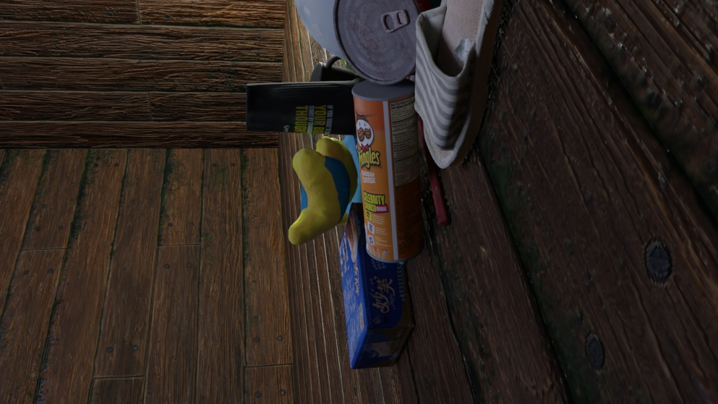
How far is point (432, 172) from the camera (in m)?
0.799
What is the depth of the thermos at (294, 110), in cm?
102.9
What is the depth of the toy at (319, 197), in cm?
102.1
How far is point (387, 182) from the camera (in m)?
0.767
